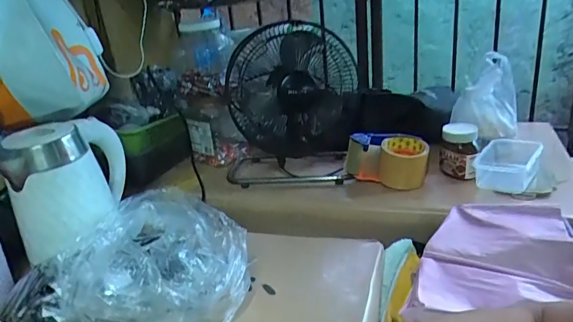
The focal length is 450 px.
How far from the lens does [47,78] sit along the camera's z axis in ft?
2.512

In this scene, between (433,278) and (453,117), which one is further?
(453,117)

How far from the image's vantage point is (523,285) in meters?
0.560

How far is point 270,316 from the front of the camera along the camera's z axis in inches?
22.53

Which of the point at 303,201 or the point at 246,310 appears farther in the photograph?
the point at 303,201

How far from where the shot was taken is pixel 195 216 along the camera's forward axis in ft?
2.159

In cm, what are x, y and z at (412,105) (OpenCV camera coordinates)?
(29.4, -12.9, 104.1)

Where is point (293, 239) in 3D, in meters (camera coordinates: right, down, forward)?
(0.012, 0.126, 0.718)

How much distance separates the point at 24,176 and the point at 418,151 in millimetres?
703

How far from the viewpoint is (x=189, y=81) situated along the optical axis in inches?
39.91

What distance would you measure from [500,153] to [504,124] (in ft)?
0.205

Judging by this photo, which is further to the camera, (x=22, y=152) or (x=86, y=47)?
(x=86, y=47)

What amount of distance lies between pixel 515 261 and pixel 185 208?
1.543ft

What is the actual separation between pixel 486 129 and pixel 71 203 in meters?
0.819

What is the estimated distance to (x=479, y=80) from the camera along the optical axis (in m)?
1.005

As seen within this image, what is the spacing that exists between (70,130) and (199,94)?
38.0 centimetres

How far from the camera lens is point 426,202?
2.766ft

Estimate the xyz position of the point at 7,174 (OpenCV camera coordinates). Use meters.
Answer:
(-0.404, 0.020, 0.645)

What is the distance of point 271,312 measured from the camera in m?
0.579

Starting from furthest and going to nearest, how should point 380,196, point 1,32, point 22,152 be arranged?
point 380,196 → point 1,32 → point 22,152

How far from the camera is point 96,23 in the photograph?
117.6 centimetres

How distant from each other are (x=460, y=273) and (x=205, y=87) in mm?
672

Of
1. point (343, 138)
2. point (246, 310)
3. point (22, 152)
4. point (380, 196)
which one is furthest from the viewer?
point (343, 138)
